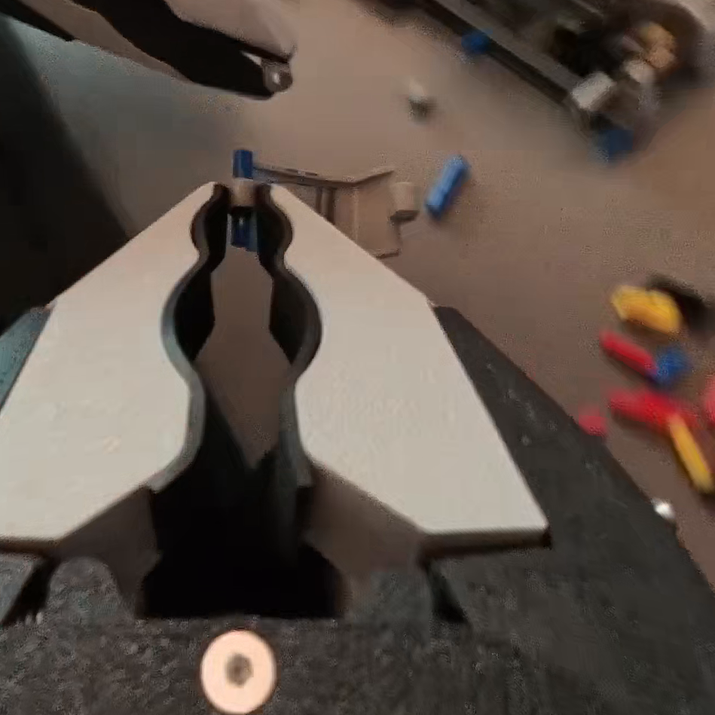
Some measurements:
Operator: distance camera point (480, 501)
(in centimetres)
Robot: 7.4 centimetres
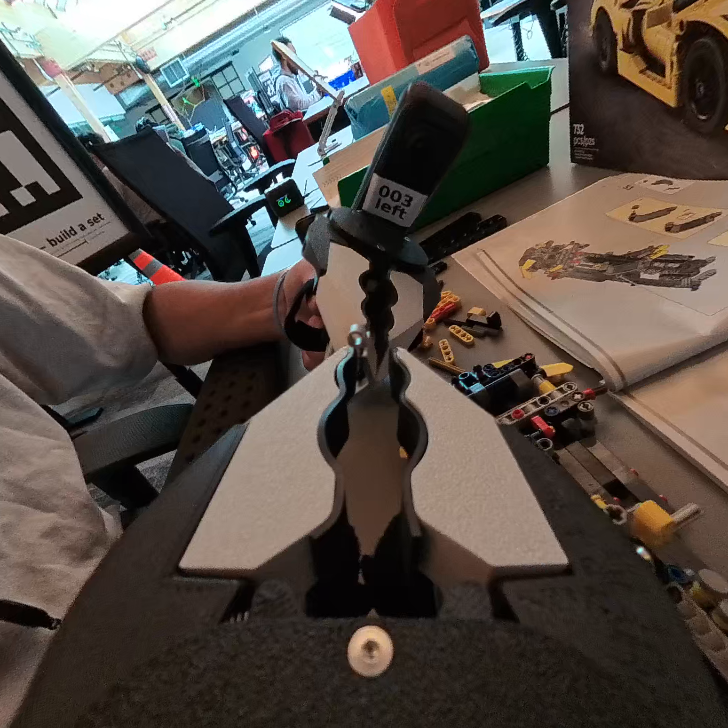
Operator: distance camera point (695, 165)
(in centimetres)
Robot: 33.8 centimetres
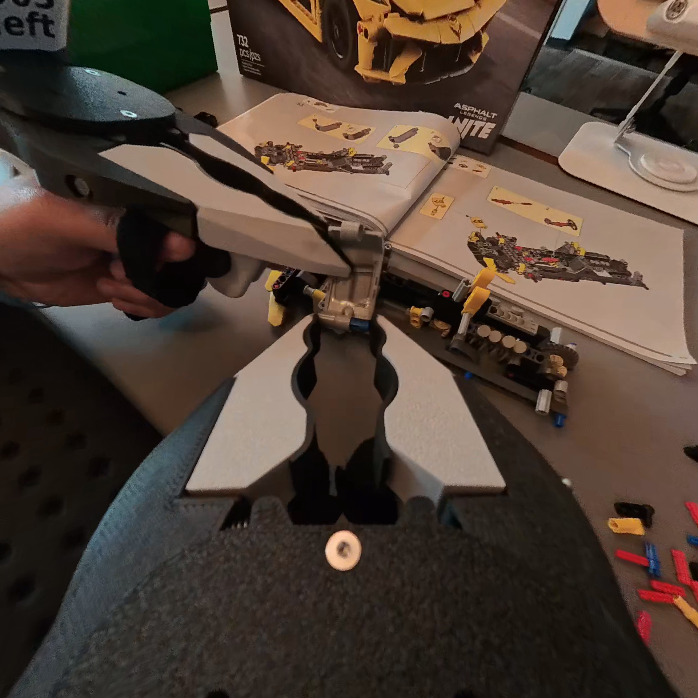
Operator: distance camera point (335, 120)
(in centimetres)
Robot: 38.1 centimetres
